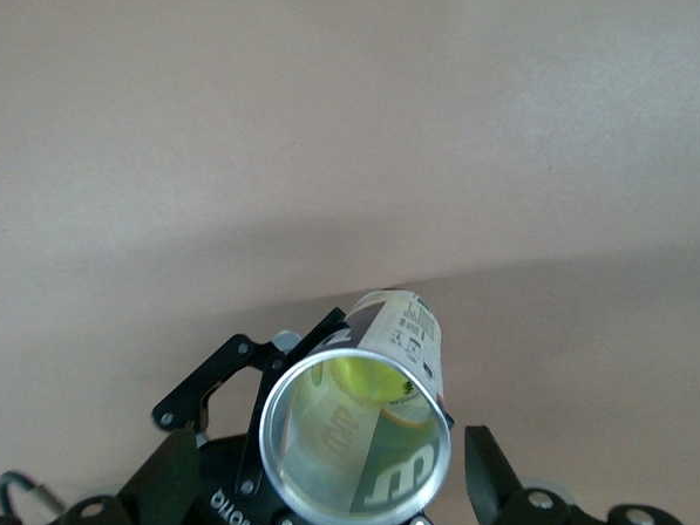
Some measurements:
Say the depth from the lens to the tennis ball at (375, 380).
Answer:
0.251 meters
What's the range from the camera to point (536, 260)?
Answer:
0.350 meters
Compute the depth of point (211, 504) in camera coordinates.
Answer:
0.202 meters
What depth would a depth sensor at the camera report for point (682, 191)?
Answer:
0.325 meters
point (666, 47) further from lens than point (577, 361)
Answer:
Nope
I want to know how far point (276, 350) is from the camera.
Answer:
0.226 meters
